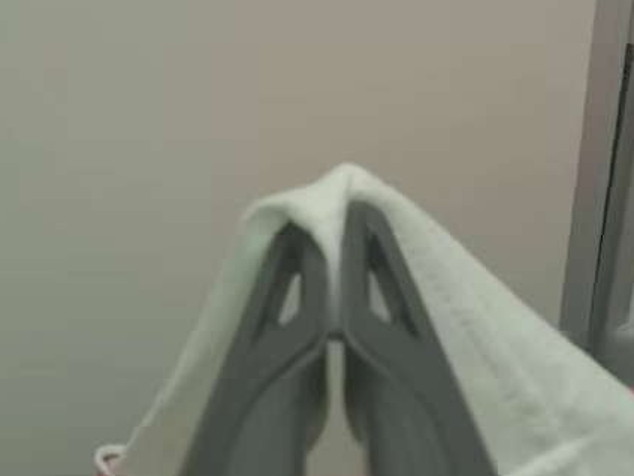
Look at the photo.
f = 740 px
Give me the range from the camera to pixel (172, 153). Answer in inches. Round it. 21 inches.
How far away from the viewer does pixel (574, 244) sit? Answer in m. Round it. 0.58 meters.
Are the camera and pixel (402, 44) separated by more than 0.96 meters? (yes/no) No.
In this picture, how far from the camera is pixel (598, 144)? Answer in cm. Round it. 54 centimeters.
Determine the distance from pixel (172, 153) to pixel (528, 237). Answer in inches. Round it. 11 inches.
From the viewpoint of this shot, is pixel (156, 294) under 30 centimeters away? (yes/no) No.
